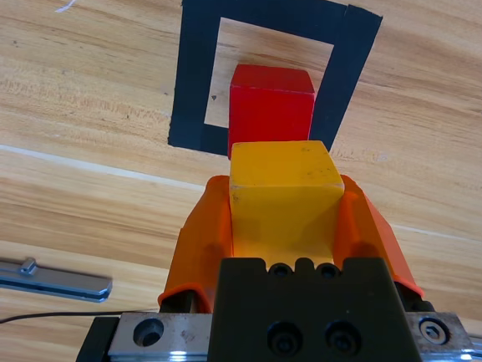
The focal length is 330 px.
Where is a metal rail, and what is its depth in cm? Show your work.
Pixel: (54, 278)
Edges: (52, 295), (56, 268)
Span in pixels = sqrt((56 - 52)**2 + (295 - 268)**2) = 27 px
Real span ~ 2.2 cm
Depth = focal length * real span / span in pixels = 330 * 2.2 / 27 = 26.9 cm
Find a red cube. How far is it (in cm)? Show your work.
Pixel: (271, 111)
Edges: (229, 110), (313, 112)
Span in pixels = sqrt((313 - 229)**2 + (112 - 110)**2) = 84 px
Real span ~ 3.9 cm
Depth = focal length * real span / span in pixels = 330 * 3.9 / 84 = 15.3 cm
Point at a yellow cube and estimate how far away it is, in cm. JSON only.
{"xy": [284, 191], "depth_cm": 12.0}
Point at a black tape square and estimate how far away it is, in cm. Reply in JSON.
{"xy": [196, 61], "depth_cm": 18.3}
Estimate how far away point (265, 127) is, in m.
0.157
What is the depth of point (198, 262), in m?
0.095
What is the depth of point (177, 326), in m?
0.077
